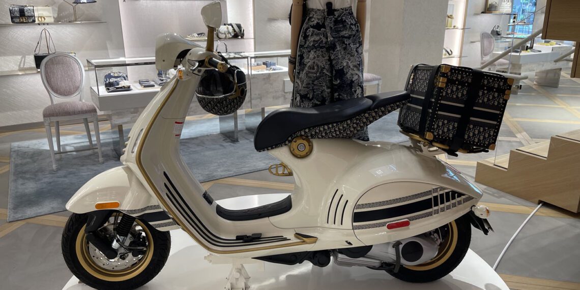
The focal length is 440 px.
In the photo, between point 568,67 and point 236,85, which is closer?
point 236,85

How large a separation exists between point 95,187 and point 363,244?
977 mm

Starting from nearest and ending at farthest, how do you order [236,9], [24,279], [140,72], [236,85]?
[236,85] < [24,279] < [140,72] < [236,9]

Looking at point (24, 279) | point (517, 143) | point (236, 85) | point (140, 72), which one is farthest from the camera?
point (517, 143)

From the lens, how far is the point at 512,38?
3.43 m

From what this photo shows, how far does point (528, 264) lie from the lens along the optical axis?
2234mm

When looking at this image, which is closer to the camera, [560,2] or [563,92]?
[560,2]

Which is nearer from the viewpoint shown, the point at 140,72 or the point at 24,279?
the point at 24,279

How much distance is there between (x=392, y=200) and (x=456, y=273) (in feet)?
1.72

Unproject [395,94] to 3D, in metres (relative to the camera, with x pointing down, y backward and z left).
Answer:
(-0.19, -1.64, -0.39)

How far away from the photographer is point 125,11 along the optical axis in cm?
524

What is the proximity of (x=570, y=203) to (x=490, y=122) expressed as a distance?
1.69m

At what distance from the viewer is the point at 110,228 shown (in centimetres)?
168

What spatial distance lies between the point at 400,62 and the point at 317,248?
413cm

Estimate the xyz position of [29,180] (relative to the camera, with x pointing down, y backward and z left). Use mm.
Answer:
(273, -3373, 1981)

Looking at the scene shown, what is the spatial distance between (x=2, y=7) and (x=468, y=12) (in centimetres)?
557

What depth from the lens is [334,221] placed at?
1.61m

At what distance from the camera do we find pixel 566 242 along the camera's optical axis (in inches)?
96.7

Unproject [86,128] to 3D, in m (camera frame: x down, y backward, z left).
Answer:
(-0.15, -4.02, 1.84)

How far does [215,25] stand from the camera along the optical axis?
1.53m

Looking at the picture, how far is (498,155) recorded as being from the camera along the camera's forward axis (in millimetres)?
3617

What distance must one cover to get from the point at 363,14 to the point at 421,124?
36.0 inches

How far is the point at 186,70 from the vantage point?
1.57 metres
